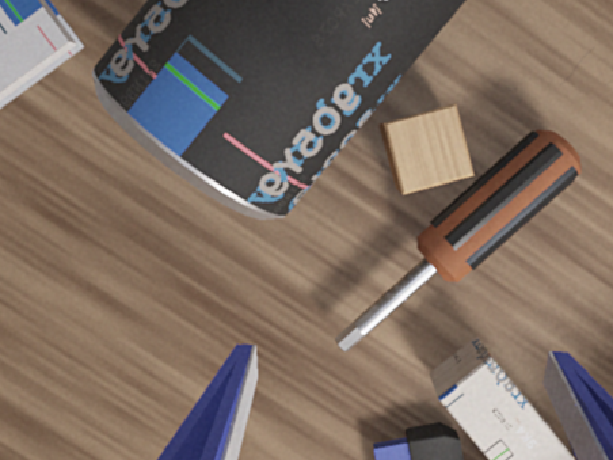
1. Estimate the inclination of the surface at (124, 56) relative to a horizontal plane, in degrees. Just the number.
42
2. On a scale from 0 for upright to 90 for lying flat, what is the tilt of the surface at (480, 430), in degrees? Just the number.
90
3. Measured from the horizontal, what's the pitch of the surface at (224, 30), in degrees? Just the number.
8
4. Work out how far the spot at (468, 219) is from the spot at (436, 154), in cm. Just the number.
2.7
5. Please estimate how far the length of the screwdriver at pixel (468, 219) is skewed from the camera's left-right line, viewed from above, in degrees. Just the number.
43
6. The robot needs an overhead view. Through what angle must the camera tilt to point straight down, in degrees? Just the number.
11
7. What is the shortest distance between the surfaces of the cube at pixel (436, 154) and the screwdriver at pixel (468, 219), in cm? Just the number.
0.5
